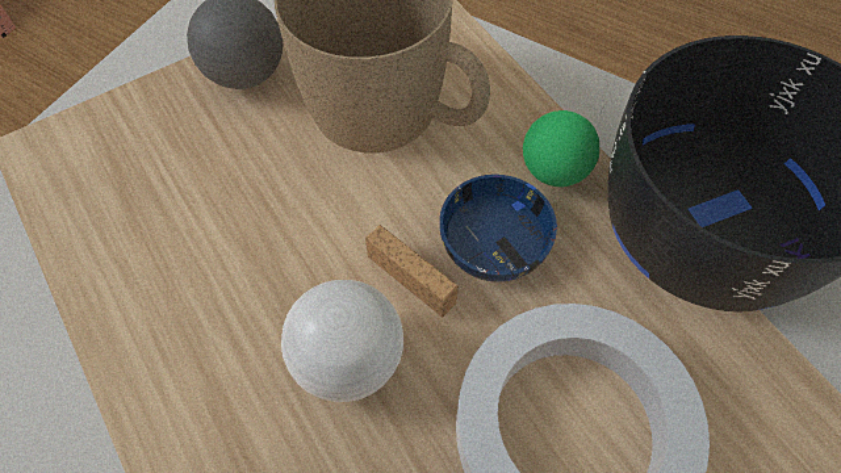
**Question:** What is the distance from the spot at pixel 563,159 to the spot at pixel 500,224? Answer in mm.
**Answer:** about 49 millimeters

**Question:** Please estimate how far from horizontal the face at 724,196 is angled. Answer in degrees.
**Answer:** about 0 deg

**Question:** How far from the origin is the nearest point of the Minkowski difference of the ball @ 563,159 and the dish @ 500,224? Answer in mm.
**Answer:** about 7 millimeters

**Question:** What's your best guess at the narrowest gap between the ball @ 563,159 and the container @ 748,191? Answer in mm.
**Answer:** about 6 millimeters

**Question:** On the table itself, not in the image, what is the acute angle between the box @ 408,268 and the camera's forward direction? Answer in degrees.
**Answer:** about 48 deg

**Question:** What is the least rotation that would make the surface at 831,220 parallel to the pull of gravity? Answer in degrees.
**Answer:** about 15 deg

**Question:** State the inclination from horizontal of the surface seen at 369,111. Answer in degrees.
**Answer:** about 86 deg

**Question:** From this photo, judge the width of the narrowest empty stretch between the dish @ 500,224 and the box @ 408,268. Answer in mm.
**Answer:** about 13 millimeters

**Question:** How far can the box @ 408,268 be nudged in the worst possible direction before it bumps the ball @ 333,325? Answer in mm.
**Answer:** about 21 millimeters

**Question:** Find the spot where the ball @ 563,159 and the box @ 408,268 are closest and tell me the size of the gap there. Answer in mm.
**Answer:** about 83 millimeters

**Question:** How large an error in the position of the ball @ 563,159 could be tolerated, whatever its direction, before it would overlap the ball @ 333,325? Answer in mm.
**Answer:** about 115 millimeters

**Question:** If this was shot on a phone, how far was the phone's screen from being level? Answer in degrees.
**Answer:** about 30 deg

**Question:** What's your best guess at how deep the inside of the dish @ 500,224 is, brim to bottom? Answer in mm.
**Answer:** about 14 millimeters

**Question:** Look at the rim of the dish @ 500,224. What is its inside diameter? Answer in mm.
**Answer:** about 59 millimeters

